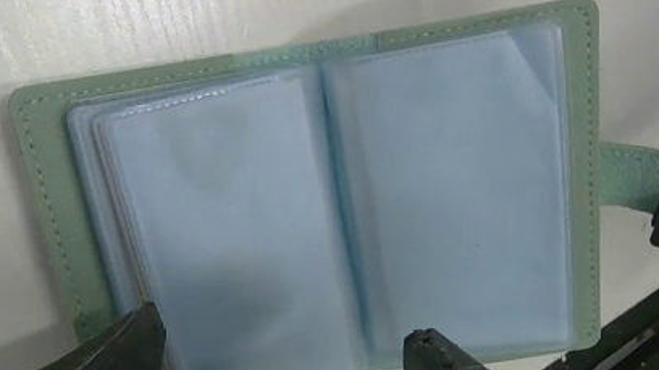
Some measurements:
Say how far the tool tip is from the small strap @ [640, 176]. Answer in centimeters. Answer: 11.8 centimeters in a straight line.
